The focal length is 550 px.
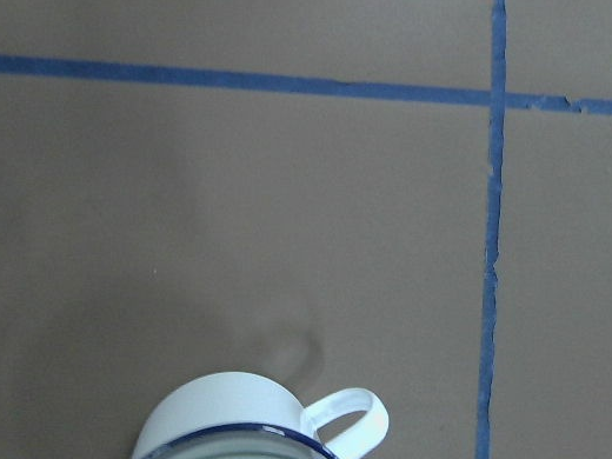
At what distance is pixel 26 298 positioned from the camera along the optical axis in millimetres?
281

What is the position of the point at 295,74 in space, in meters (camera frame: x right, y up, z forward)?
(-0.005, 0.083, 0.296)

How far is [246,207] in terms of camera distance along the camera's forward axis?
29.4 cm

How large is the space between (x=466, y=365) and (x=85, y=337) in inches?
8.24

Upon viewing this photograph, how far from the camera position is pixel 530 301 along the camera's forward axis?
318 mm

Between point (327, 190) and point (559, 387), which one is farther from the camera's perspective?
point (559, 387)

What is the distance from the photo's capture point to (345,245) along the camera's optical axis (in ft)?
0.989

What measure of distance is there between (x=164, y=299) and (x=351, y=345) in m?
0.104

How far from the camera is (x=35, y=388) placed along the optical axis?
0.282m

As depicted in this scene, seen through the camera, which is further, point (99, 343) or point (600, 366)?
point (600, 366)

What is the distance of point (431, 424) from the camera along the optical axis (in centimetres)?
31.1

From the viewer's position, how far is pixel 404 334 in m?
0.307

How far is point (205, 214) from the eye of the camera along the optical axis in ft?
0.955

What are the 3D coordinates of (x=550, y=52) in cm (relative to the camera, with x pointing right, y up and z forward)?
(14.3, 10.3, 31.5)

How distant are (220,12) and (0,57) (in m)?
0.111

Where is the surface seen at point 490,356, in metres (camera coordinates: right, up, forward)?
(0.108, -0.074, 0.315)

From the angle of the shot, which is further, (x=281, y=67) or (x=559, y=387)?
(x=559, y=387)

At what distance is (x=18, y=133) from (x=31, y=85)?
0.025 m

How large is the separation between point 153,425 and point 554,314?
9.13 inches

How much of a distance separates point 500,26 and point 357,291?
17.2 centimetres

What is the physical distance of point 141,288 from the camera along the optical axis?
0.288 meters
